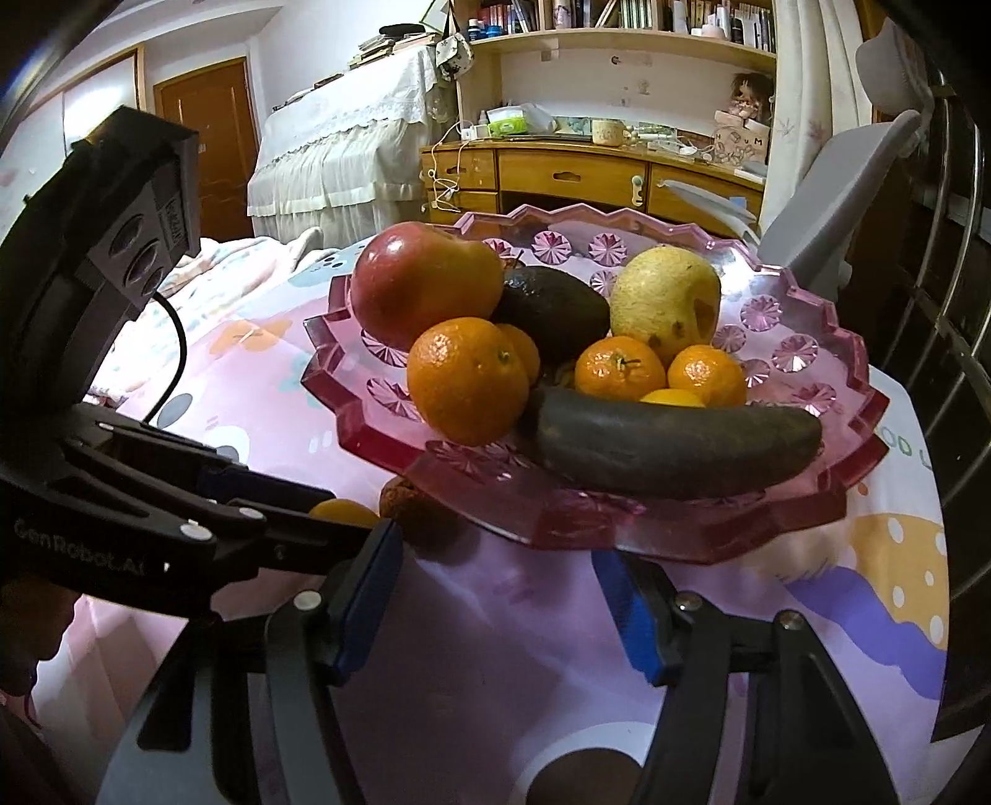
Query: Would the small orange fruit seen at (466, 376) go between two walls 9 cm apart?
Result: yes
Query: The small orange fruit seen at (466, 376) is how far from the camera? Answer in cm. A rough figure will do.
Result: around 12 cm
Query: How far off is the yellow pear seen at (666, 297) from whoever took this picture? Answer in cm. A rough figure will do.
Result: around 17 cm
